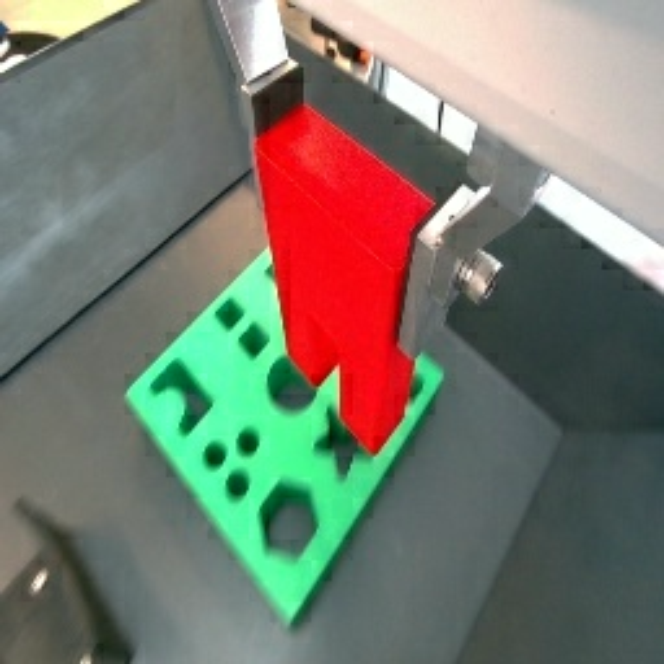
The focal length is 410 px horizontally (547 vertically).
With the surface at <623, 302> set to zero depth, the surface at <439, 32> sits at -28 centimetres.
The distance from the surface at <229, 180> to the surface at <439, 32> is 56 centimetres.
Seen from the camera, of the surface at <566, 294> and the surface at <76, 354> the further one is the surface at <76, 354>.
